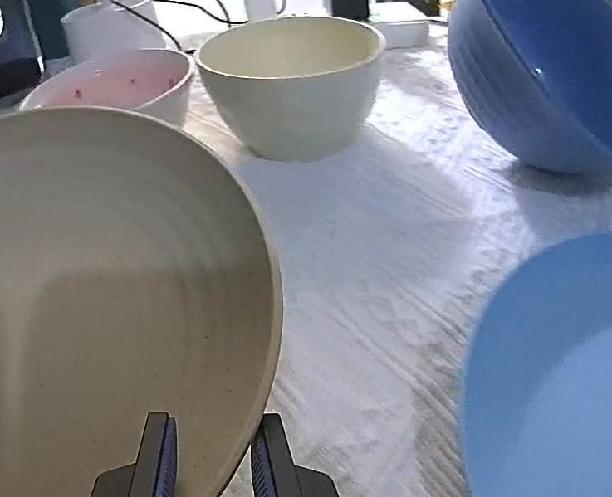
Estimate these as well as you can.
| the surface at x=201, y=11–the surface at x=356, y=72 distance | 0.303 m |
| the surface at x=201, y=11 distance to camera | 0.495 m |
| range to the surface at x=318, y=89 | 0.268 m |
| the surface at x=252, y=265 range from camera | 0.148 m |
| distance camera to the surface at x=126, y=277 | 0.165 m |
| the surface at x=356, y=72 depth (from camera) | 0.271 m |
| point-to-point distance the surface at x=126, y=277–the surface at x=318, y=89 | 0.156 m |
